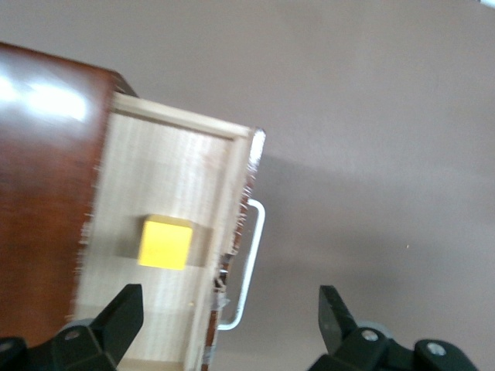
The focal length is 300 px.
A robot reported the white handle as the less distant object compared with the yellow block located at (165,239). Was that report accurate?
No
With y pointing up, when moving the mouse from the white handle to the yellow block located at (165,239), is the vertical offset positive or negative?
Positive
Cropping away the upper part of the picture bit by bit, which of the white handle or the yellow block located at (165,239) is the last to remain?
The white handle
